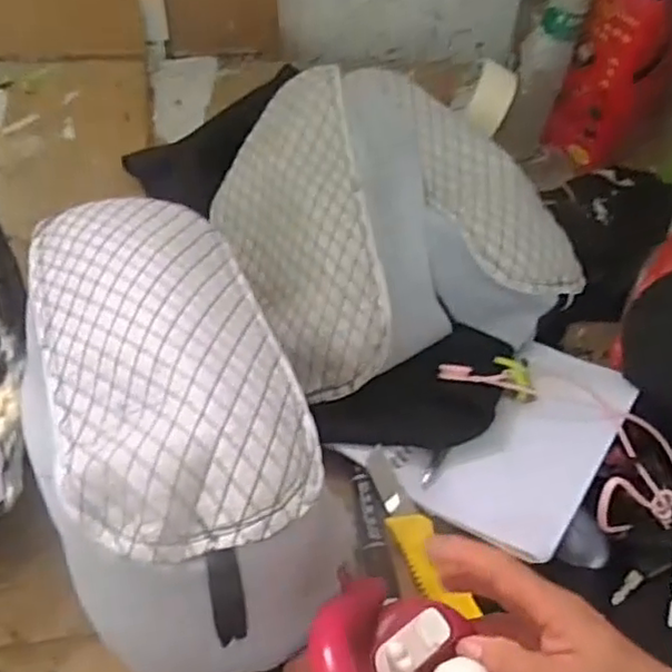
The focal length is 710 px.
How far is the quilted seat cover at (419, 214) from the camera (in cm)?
63.7
